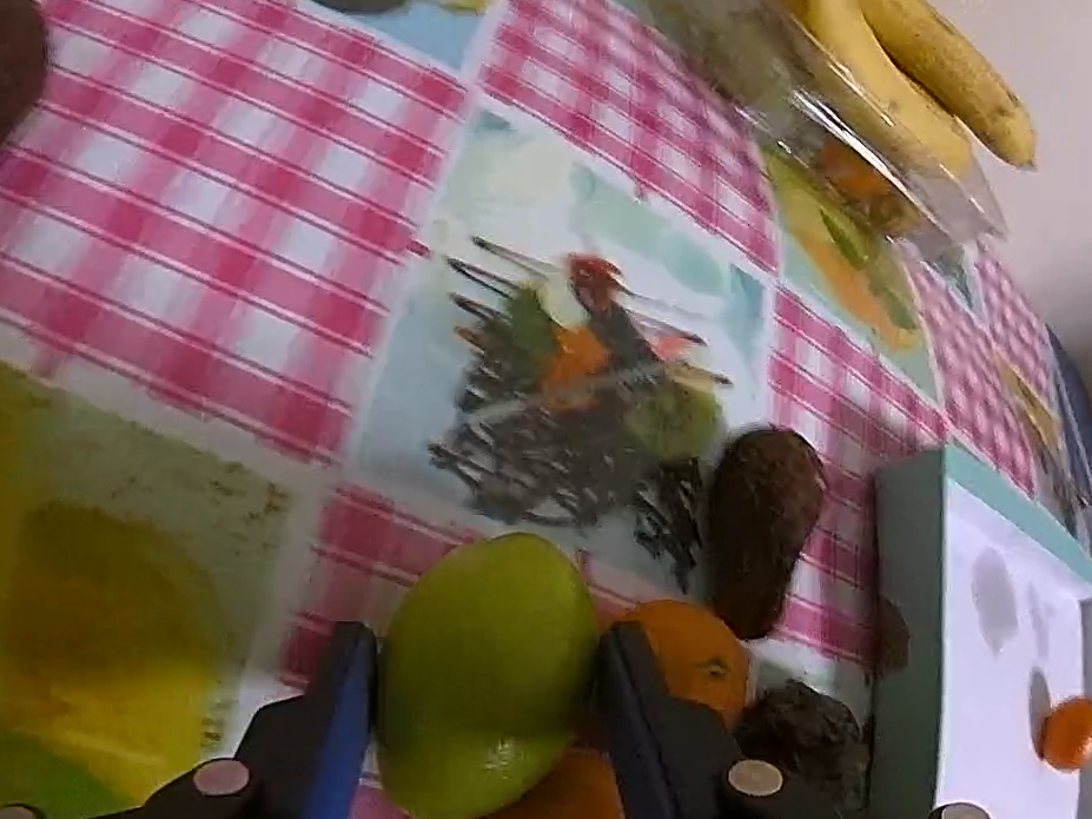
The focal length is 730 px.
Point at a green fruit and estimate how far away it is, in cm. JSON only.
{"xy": [484, 682], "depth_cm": 10.4}
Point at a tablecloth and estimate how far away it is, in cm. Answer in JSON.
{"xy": [184, 187], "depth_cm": 14.4}
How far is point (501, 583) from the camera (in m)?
0.110
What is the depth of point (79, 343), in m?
0.124
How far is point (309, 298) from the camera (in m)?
0.152
